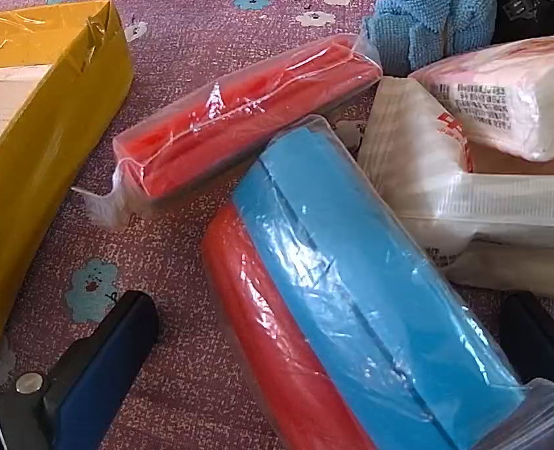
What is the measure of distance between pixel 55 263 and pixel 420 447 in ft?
0.423

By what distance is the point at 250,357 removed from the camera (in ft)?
0.310

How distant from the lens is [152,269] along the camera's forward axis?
12.8 cm

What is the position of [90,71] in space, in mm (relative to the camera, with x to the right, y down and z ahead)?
(-76, -57, 140)

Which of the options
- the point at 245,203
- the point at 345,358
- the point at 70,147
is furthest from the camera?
the point at 70,147

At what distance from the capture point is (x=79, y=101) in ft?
0.453

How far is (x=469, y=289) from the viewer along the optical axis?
0.363ft

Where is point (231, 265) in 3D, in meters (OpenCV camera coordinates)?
(-0.011, 0.010, 0.099)

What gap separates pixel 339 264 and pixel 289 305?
1.5 centimetres

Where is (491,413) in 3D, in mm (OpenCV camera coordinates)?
(39, 37, 63)

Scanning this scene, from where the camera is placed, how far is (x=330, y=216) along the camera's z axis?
8.9 cm

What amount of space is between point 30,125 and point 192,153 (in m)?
0.068

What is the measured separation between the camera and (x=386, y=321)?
0.251 ft

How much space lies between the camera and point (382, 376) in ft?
0.241

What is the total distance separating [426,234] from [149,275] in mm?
86

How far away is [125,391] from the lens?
9.5cm

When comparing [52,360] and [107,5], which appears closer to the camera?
[52,360]

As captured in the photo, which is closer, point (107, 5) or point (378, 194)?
point (378, 194)

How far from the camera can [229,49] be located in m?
0.179

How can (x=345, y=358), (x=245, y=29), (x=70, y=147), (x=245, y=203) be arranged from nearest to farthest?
1. (x=345, y=358)
2. (x=245, y=203)
3. (x=70, y=147)
4. (x=245, y=29)

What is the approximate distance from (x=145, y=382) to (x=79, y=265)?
1.90 inches

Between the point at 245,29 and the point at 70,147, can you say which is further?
the point at 245,29

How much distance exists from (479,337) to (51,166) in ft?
0.463
